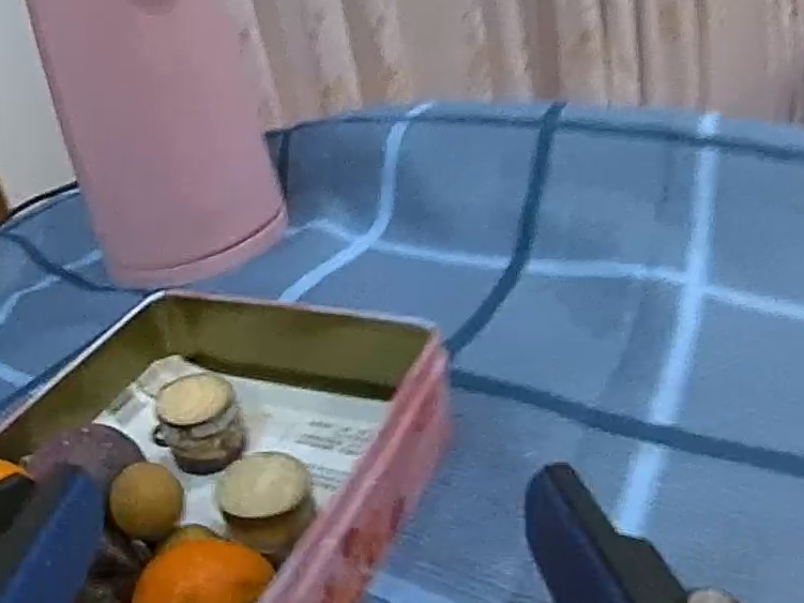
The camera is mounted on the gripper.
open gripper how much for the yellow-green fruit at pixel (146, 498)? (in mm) 26
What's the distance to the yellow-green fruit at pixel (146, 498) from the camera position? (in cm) 20.7
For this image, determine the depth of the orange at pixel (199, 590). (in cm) 16.7
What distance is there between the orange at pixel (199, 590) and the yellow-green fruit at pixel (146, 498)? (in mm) 49
